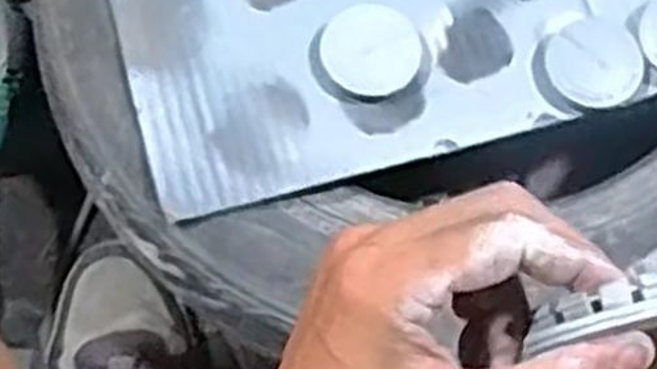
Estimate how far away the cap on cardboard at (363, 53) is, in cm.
61.5
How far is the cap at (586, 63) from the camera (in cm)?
62.6
